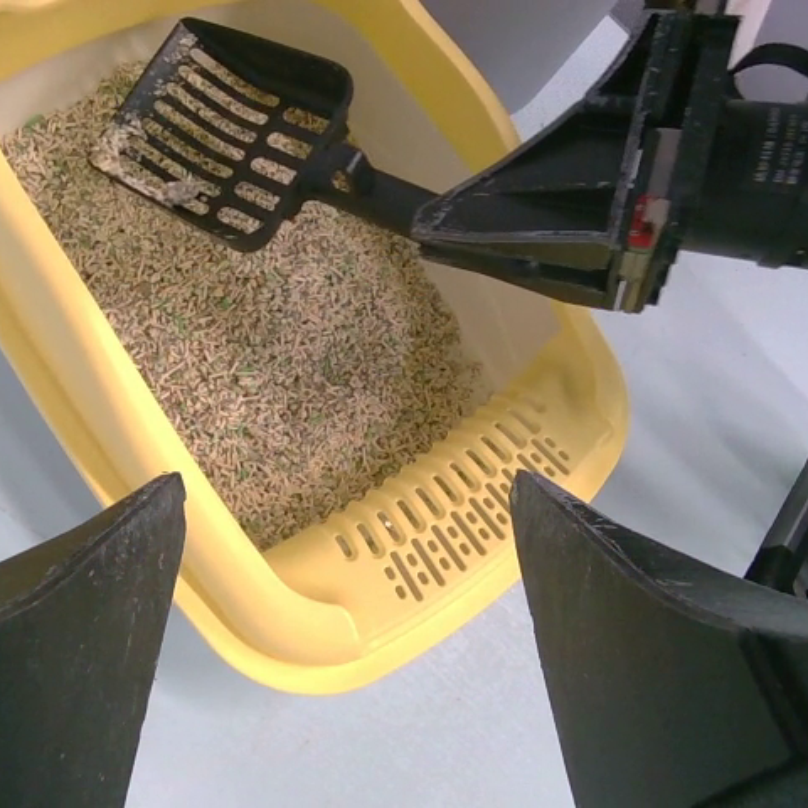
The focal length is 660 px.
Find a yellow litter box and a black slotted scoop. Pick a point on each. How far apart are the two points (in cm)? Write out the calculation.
Yellow litter box: at (317, 615), depth ≈ 27.5 cm
Black slotted scoop: at (226, 133), depth ≈ 31.4 cm
Offset across the image ≈ 22.3 cm
Depth offset = 31.4 - 27.5 = 3.9 cm
Straight-line distance = √(offset across the image² + depth offset²) = √(22.3² + 3.9²) = 22.6 cm
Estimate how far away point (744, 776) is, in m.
0.065
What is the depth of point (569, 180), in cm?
25.0
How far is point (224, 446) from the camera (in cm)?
36.2
